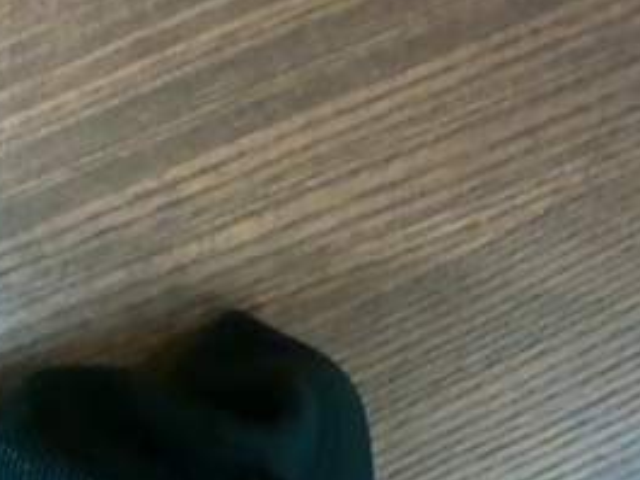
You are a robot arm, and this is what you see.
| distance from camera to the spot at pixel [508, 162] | 15.6 centimetres. |
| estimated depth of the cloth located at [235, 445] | 13.4 centimetres. |
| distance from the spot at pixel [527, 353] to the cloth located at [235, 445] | 5.9 centimetres. |
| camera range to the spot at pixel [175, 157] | 15.1 centimetres. |
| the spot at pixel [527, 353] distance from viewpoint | 15.4 centimetres. |
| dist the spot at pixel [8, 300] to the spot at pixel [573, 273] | 10.9 centimetres. |
